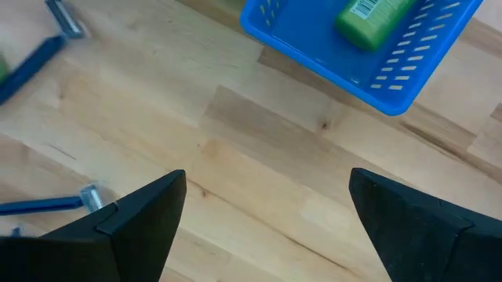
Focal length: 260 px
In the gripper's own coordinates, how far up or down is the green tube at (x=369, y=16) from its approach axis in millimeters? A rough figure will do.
74 mm up
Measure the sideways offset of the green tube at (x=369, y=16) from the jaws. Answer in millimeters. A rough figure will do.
68 mm to the right
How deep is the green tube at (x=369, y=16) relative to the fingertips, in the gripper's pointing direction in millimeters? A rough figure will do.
90 mm
